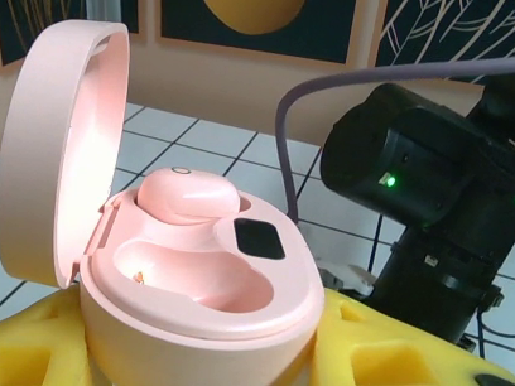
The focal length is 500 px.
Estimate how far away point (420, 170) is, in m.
0.269
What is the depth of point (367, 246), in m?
0.542
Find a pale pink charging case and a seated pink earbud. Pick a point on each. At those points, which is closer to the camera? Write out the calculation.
Pale pink charging case: pixel (201, 326), depth ≈ 6.7 cm
Seated pink earbud: pixel (178, 196), depth ≈ 9.7 cm
Compare the depths: 6.7 < 9.7
Answer: pale pink charging case
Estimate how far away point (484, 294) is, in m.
0.291
